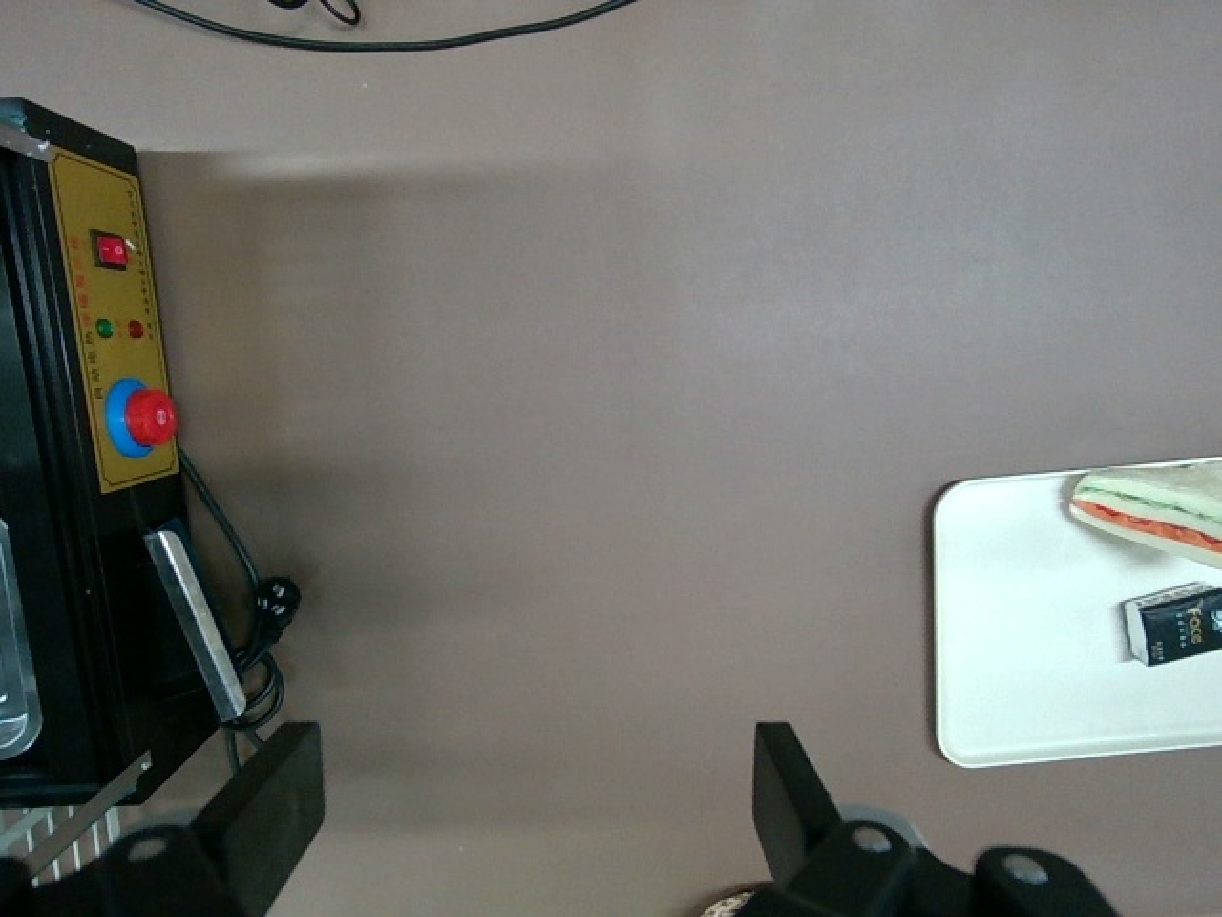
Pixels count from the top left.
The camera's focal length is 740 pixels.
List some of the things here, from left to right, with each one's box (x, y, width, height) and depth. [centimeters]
1. white tray: [934, 470, 288, 298]; 62.7 cm
2. sandwich: [1069, 460, 153, 107]; 52.9 cm
3. black box: [1123, 583, 99, 82]; 60.3 cm

